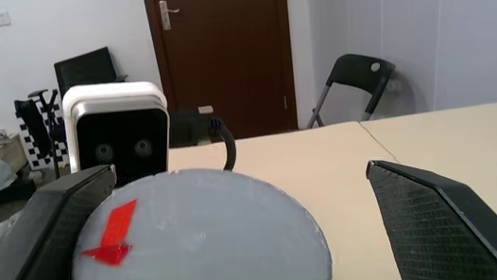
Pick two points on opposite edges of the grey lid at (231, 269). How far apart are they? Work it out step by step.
Actual size ≈ 4.6 cm
Opposite edges: (73, 269), (331, 269)
Apparent size = 331 - 73 = 258 px
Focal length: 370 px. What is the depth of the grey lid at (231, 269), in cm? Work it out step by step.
Distance from the camera = focal length × actual size / apparent size = 370 × 4.6 / 258 = 6.6 cm
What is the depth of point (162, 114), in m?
0.169
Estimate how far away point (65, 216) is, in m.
0.066
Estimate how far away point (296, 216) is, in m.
0.076
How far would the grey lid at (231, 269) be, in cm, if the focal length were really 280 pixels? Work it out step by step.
Distance from the camera = focal length × actual size / apparent size = 280 × 4.6 / 258 = 5.0 cm
